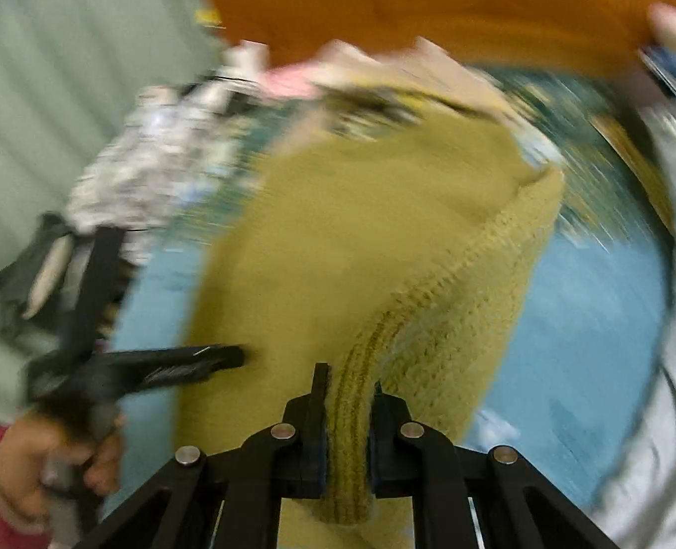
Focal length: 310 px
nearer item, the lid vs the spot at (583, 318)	not in the image
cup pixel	not found
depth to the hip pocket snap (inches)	not in view
